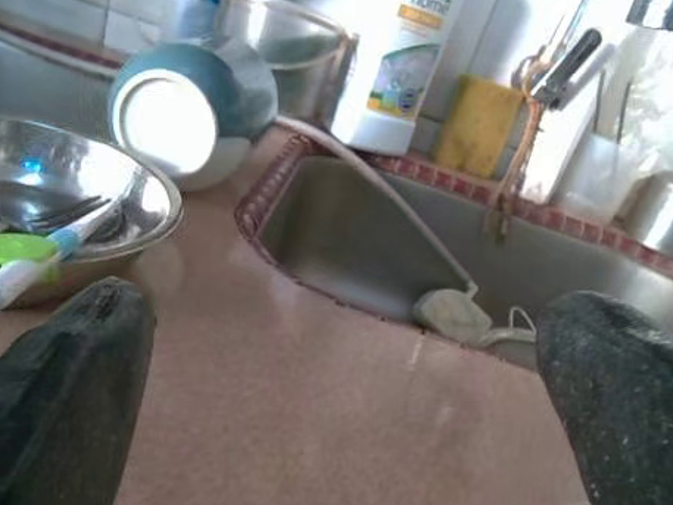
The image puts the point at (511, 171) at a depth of 23 inches.
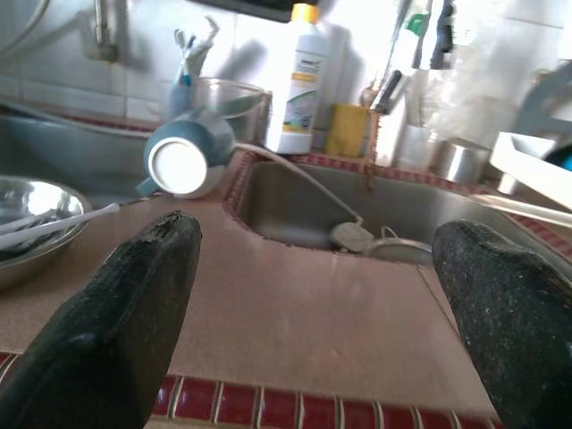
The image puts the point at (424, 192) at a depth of 25 inches.
